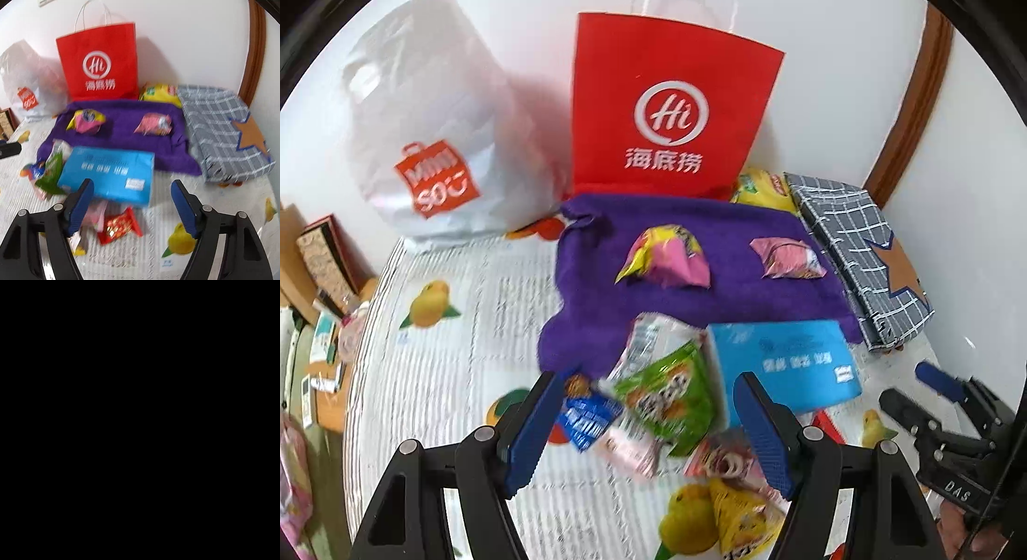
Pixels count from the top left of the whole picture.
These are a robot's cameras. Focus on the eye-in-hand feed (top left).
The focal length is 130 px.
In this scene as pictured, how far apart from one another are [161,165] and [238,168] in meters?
0.183

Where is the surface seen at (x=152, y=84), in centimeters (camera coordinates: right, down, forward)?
(4.4, -19.7, 44.5)

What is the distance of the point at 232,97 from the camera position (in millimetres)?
359

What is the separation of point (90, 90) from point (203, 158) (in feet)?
1.220

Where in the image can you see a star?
(250, 135)

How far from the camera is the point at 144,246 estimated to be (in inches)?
6.37

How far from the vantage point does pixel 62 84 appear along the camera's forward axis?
382 millimetres

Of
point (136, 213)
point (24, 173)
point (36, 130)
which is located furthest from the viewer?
point (36, 130)

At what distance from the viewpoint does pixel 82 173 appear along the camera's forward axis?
194mm

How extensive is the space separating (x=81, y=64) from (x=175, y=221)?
17.48 inches

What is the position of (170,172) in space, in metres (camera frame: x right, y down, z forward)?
(0.061, 0.066, 0.261)

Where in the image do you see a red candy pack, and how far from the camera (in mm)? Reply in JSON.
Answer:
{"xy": [118, 226], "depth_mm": 168}

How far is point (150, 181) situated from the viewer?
18.9 centimetres

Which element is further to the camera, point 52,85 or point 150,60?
point 150,60

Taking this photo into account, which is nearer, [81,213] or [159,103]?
[81,213]

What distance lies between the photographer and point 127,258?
145 millimetres

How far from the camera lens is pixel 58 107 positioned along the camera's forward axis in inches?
15.67

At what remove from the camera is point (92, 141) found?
318mm

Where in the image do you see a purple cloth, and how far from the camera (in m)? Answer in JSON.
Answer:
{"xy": [121, 138], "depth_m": 0.325}

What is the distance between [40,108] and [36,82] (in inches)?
4.08

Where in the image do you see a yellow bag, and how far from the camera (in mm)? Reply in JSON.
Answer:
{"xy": [159, 92], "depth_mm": 410}

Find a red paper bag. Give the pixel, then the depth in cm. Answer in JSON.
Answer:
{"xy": [99, 65], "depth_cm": 31.7}

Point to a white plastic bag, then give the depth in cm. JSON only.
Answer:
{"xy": [28, 86], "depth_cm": 28.5}
